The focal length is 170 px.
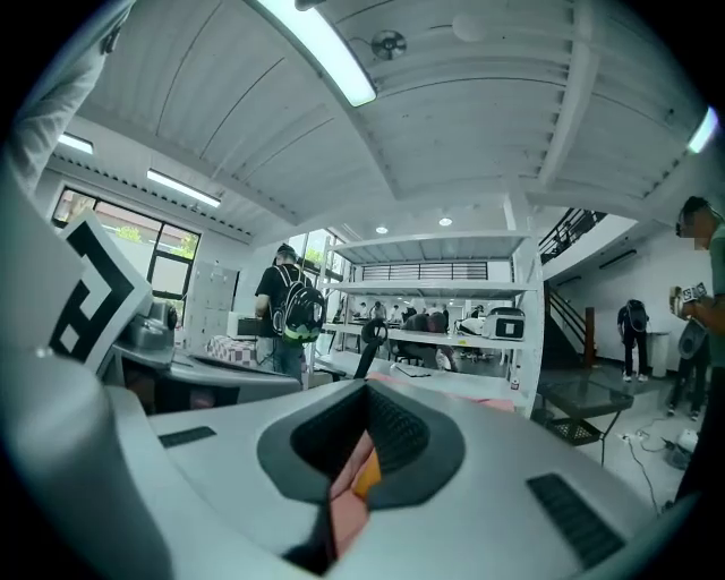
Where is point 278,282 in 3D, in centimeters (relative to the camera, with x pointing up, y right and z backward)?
(8.1, -67.7, -121.5)

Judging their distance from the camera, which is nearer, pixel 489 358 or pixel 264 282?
pixel 264 282

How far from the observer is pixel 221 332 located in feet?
9.500

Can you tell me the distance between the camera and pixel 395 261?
2.007m

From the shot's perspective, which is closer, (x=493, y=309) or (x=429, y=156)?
(x=493, y=309)

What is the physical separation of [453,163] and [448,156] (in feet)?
0.394

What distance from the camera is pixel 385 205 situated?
2.160m

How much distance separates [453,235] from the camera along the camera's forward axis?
4.083ft

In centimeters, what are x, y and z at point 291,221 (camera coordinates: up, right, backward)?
(129.4, -135.8, -280.8)

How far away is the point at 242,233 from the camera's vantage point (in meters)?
3.434

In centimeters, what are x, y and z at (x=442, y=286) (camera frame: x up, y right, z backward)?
(5.4, 56.8, -123.1)

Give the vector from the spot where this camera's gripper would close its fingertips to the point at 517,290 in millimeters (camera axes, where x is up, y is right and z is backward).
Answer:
(73, 1109, -917)

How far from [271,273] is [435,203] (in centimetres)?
194.6

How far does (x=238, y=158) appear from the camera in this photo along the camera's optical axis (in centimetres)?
147.9

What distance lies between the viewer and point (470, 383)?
123.7 centimetres

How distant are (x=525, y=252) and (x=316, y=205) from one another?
2.819 meters

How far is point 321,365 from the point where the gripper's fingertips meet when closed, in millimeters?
1707

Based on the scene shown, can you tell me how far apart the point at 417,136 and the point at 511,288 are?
1.593 meters

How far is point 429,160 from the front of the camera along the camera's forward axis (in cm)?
153.3

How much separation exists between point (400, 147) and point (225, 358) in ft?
8.289

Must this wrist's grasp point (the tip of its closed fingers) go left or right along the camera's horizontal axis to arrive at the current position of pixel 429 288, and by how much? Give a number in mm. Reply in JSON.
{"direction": "right", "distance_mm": 503}

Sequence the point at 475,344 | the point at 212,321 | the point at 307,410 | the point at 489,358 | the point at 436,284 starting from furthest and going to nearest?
the point at 489,358
the point at 212,321
the point at 436,284
the point at 475,344
the point at 307,410

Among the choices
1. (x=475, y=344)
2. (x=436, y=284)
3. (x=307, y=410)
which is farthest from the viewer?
(x=436, y=284)

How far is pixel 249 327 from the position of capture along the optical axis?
147.4 cm

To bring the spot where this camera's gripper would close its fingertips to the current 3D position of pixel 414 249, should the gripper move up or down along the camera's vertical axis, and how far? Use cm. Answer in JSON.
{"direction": "up", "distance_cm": 48.0}

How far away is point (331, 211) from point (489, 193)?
2.239 m
